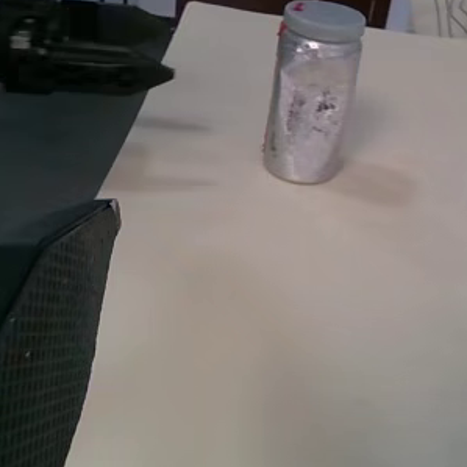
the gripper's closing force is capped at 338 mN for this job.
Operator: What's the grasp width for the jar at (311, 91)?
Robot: about 5.2 cm
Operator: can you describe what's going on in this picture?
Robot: a mostly clear container with a lid stands near the far side of a pale tabletop. dark gripper parts poke in from the left, and most of the table surface is empty.
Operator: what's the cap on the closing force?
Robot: 338 mN
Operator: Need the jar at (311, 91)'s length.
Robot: about 11.6 cm
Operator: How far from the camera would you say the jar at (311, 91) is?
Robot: about 38.1 cm
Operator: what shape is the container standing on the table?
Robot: it's roughly a cylinder.
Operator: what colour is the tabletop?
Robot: it's a pale cream or off-white.
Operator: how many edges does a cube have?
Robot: a cube has 12 edges.
